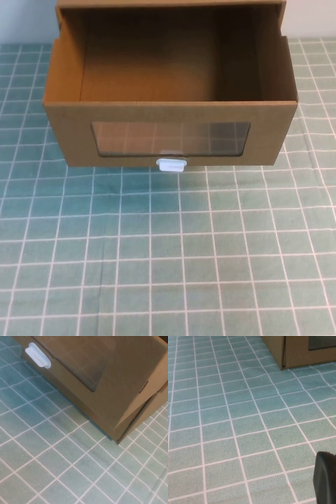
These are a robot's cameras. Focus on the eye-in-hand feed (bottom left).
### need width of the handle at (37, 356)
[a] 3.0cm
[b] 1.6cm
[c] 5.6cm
b

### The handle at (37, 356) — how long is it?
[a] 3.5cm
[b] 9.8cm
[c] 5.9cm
a

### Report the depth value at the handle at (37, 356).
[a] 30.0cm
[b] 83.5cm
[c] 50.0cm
a

